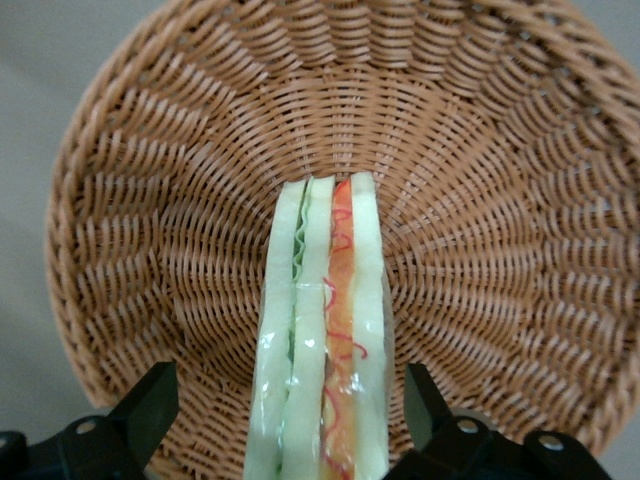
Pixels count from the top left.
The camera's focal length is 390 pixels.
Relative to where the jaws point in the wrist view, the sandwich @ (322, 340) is 0.7 inches up.
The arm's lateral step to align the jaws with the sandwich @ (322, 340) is 0.5 inches right.
